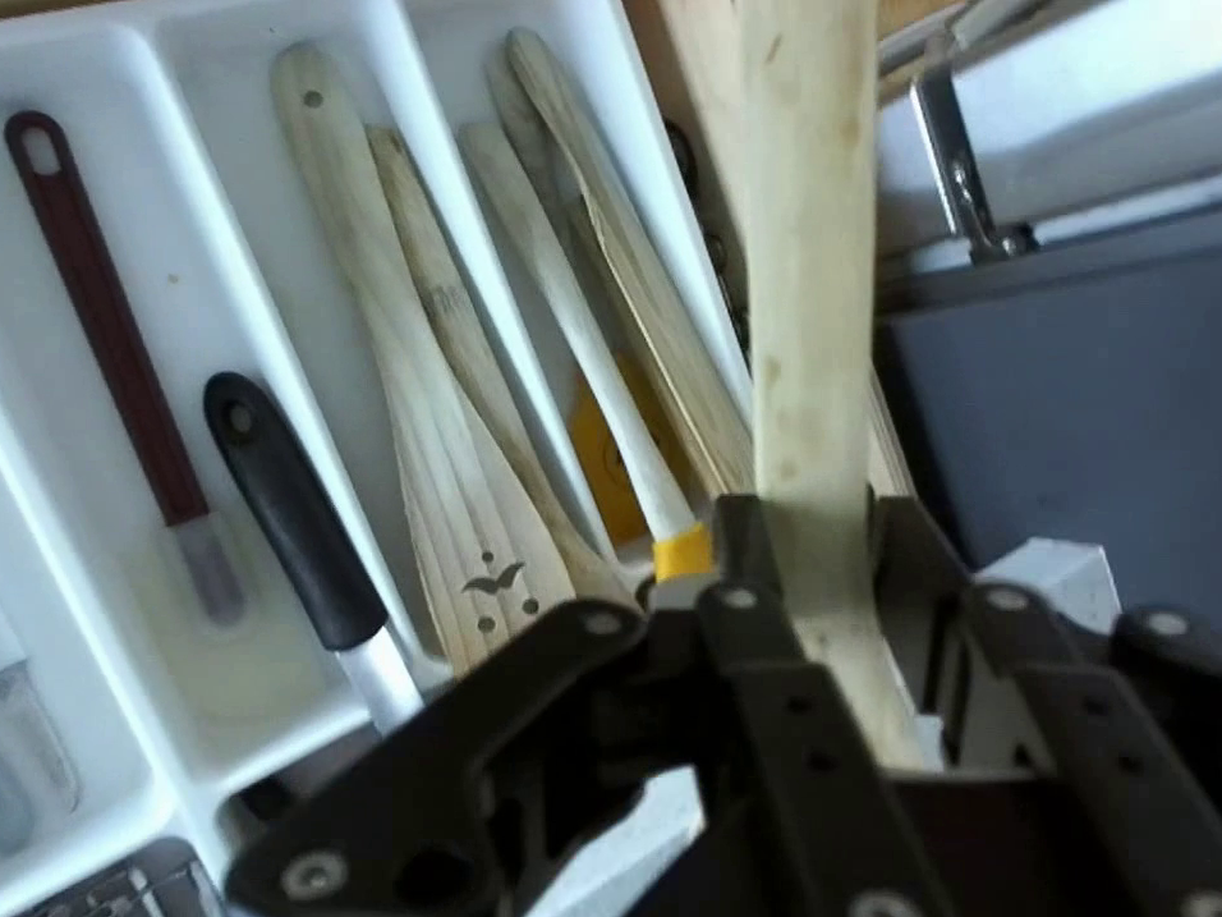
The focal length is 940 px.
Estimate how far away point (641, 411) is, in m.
0.422
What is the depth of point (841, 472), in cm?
16.6
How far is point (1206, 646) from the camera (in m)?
0.116
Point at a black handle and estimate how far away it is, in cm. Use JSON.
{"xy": [265, 458], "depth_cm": 37.0}
